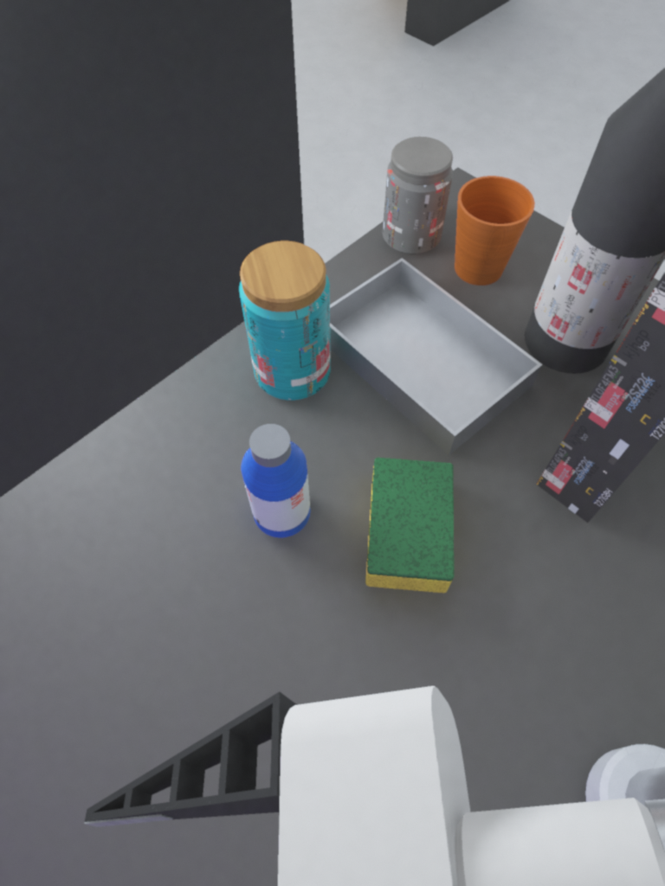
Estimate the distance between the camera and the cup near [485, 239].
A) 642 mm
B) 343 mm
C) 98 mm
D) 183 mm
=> A
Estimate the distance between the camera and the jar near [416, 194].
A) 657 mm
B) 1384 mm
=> A
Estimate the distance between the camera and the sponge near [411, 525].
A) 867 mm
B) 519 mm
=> B
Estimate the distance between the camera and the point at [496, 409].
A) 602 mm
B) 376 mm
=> A
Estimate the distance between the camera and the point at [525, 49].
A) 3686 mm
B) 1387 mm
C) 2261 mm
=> C
